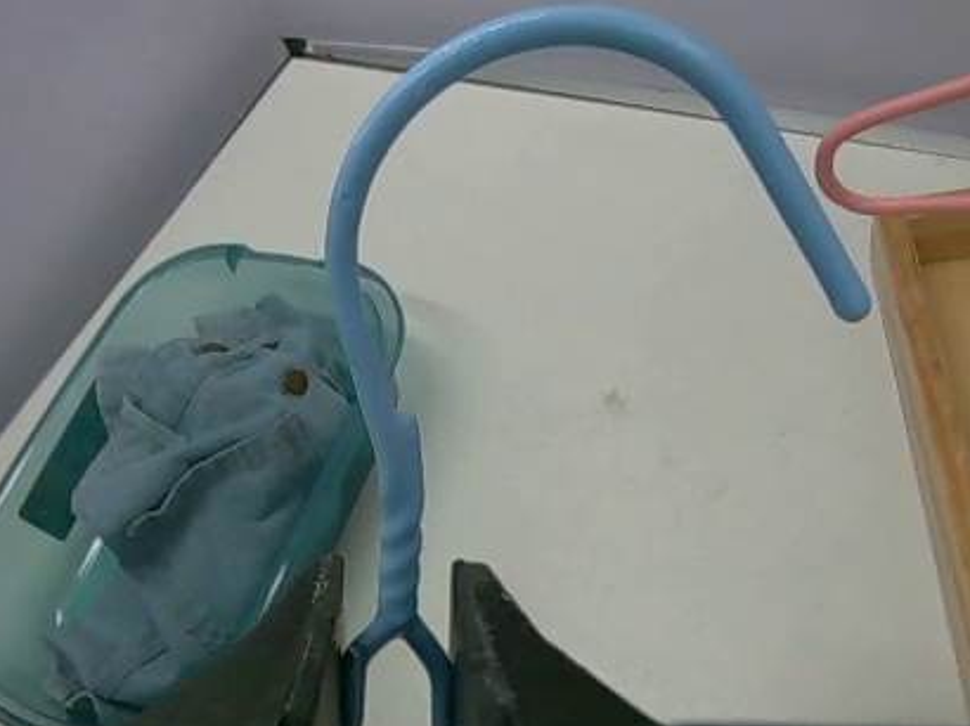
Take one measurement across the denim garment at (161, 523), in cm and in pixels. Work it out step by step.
Real size ≈ 31.3 cm
Edge pixels: (79, 704), (265, 297)
Size in the image = sqrt((265 - 79)^2 + (704 - 297)^2) = 447 px
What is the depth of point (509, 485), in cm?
62.0
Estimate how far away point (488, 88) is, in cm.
82.8
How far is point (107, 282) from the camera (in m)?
0.919
